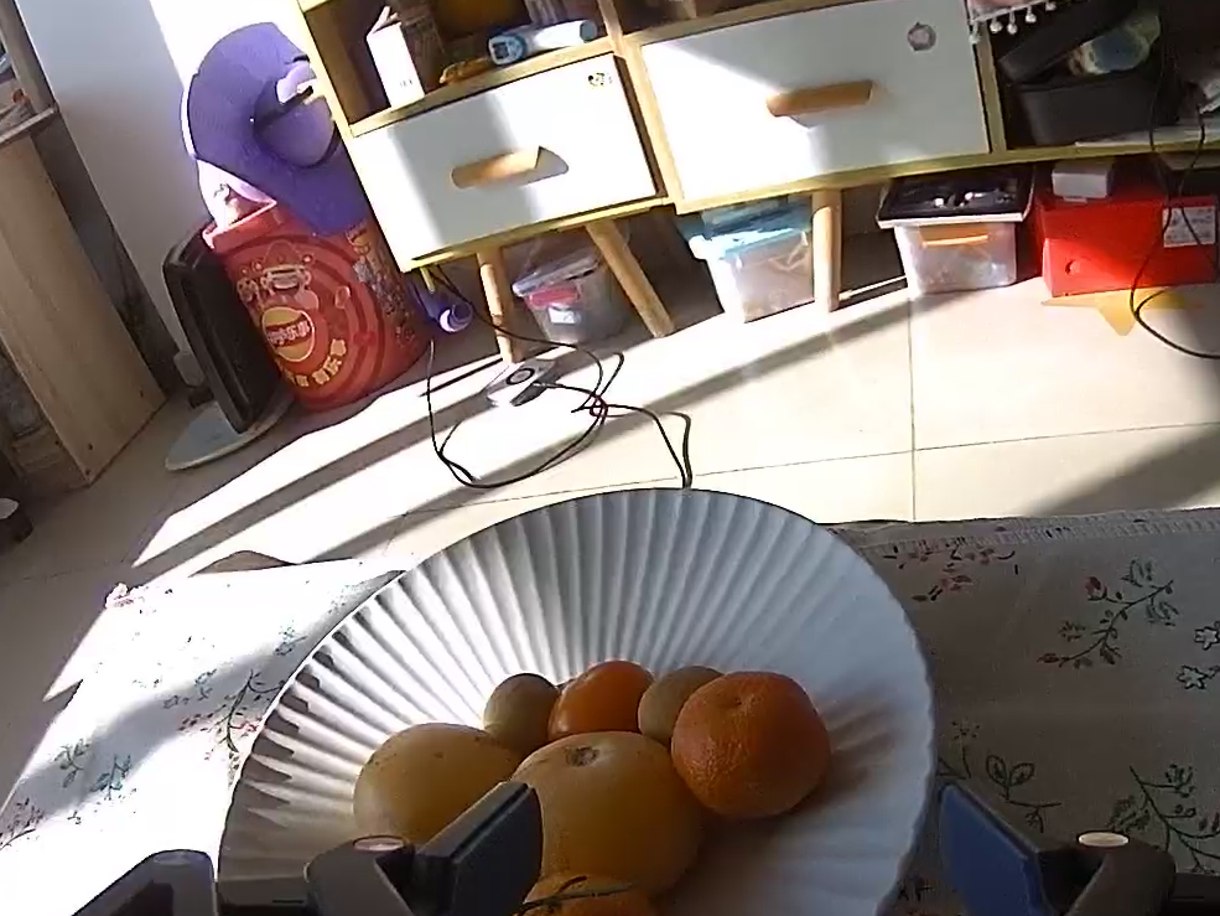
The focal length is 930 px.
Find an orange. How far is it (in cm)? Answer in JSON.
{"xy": [751, 746], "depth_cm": 21.0}
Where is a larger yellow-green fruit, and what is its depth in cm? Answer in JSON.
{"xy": [435, 769], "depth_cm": 23.1}
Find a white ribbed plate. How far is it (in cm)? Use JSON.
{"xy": [655, 578], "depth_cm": 29.4}
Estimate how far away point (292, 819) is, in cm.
24.9
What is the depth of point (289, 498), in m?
1.14
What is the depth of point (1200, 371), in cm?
86.3
